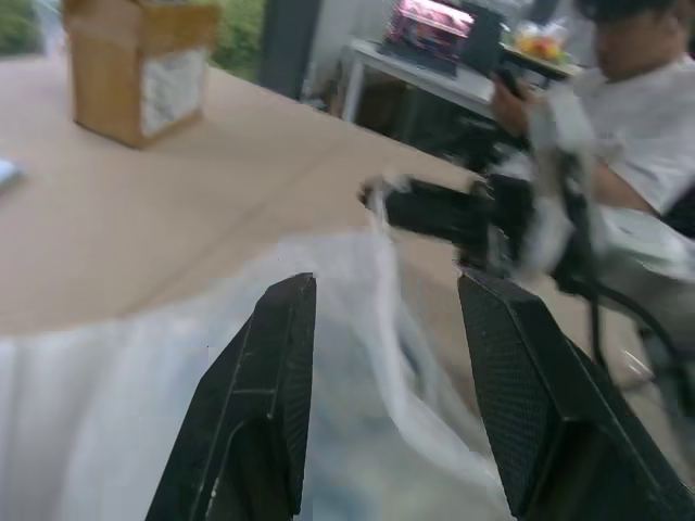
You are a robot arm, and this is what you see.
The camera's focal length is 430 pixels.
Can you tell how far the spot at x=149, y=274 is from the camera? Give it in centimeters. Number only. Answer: 29.6
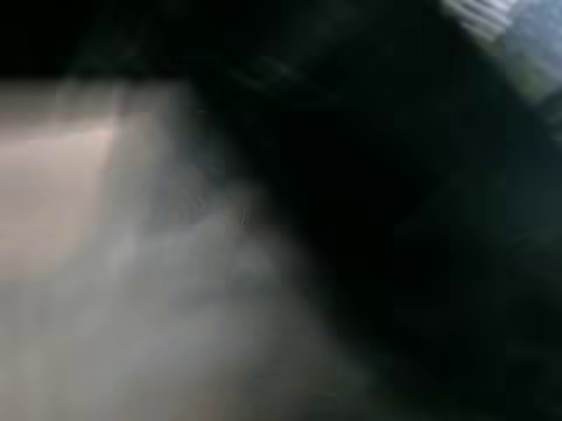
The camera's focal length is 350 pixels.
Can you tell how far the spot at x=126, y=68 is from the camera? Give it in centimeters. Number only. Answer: 14.6
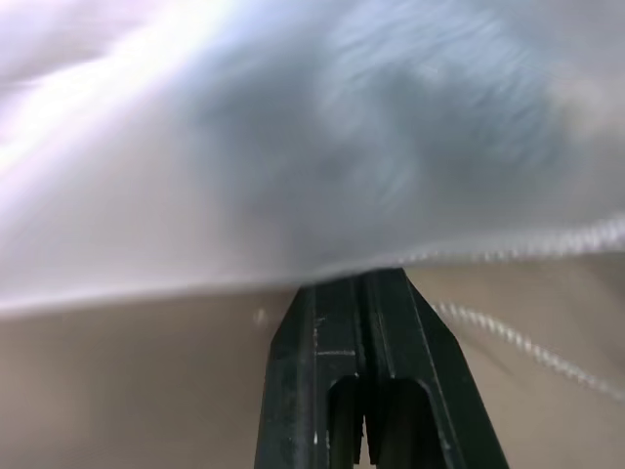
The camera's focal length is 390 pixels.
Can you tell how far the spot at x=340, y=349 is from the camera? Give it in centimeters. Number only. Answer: 6.1
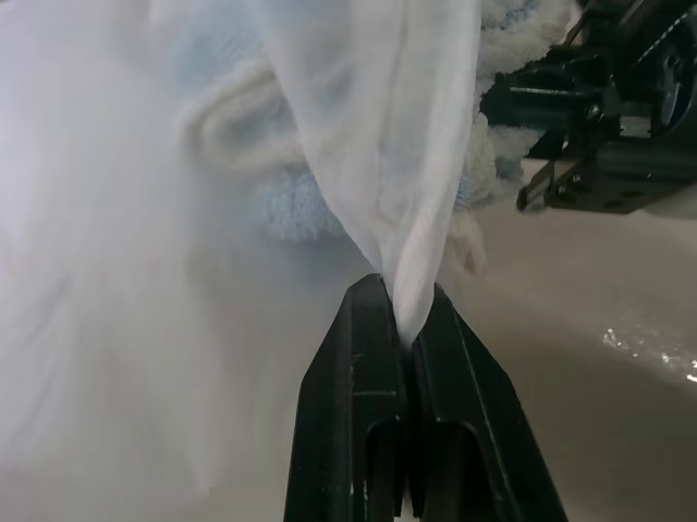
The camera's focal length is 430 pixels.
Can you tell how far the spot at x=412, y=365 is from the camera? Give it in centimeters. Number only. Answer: 6.8
